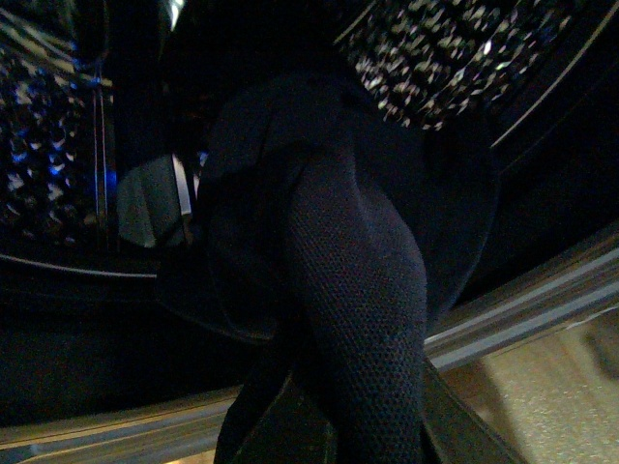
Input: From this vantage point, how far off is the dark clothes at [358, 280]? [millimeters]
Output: 65
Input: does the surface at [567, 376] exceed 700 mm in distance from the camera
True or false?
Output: False.
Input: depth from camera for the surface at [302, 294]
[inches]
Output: 2.6
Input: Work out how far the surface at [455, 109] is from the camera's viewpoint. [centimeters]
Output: 40.8
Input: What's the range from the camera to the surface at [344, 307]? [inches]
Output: 2.5
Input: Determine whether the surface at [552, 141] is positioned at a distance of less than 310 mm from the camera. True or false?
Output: True.
